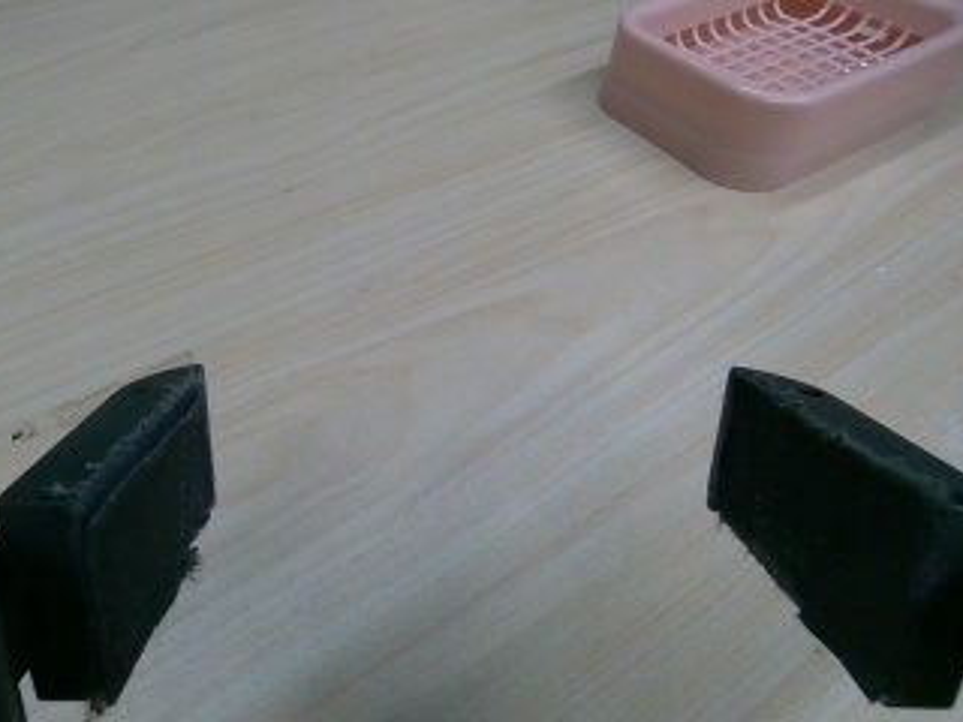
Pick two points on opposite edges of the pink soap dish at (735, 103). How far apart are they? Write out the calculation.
True size ≈ 12.7 cm
Edge pixels: (600, 94), (940, 94)
Apparent size = 940 - 600 = 340 px
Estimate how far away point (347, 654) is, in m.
0.138
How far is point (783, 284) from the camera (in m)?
0.203
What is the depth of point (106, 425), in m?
0.078
